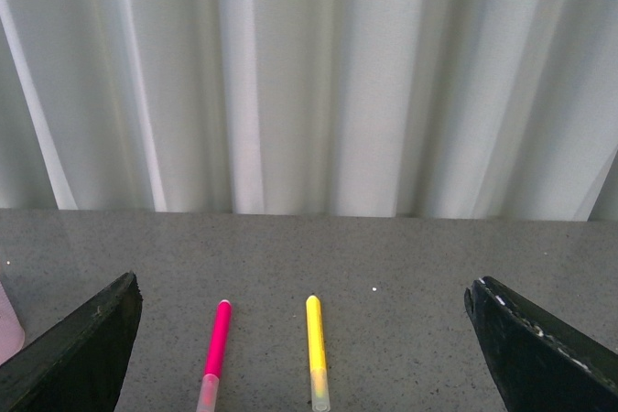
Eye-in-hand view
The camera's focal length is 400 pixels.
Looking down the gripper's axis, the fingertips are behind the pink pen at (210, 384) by 16 cm.
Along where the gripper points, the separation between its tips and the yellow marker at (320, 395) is 15 cm.
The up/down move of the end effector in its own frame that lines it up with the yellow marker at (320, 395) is 26 cm down.
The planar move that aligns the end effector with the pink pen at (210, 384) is 6 cm to the left and 26 cm down.
